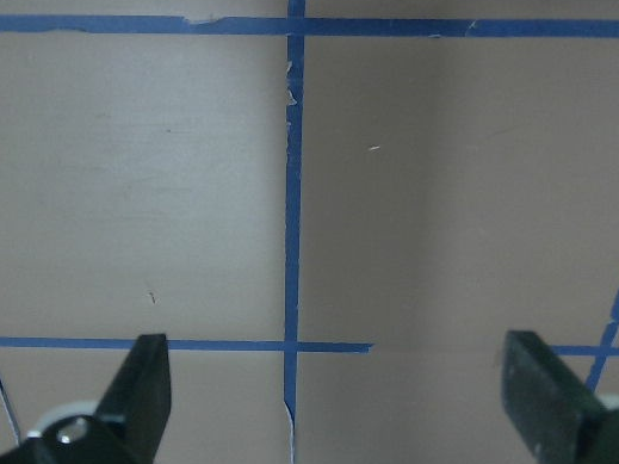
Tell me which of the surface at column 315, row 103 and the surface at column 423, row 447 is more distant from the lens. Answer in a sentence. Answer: Between the surface at column 315, row 103 and the surface at column 423, row 447, the more distant from the lens is the surface at column 423, row 447.
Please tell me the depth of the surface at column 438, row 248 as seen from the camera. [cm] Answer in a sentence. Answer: The surface at column 438, row 248 appears at a camera distance of 38.7 centimetres.
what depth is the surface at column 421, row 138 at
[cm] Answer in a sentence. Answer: From the lens, the surface at column 421, row 138 is about 34.7 centimetres away.
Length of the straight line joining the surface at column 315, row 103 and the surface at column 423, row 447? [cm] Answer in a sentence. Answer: The distance separating the surface at column 315, row 103 and the surface at column 423, row 447 is roughly 31.9 centimetres.
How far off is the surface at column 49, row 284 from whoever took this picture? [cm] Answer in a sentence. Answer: From the viewpoint of this photo, the surface at column 49, row 284 is 39.6 centimetres away.
